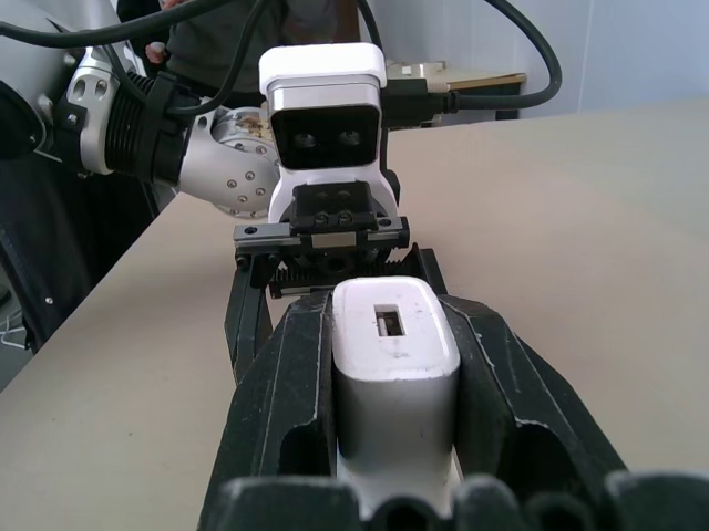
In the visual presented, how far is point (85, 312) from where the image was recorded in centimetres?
27.6

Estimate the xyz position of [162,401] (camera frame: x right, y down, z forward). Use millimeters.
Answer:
(-80, 58, 186)

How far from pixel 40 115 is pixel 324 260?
166mm

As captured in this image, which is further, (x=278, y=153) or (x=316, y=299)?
(x=278, y=153)

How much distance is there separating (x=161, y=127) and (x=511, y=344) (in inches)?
9.18

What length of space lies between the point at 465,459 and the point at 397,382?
0.058ft

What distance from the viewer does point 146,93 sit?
9.49 inches

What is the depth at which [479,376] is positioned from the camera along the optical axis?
0.220 feet

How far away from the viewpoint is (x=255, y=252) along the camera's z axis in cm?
18.5

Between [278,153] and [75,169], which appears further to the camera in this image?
[75,169]

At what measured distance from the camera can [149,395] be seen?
0.192 metres

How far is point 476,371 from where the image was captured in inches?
2.69

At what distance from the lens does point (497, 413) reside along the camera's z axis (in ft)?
0.200

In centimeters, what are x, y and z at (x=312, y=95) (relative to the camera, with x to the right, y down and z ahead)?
(-1.3, -6.2, 15.8)

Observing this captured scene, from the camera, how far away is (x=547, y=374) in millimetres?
65

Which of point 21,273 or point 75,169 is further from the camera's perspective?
point 21,273

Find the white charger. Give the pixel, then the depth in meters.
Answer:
(393, 382), 0.071 meters

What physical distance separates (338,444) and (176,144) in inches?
8.69
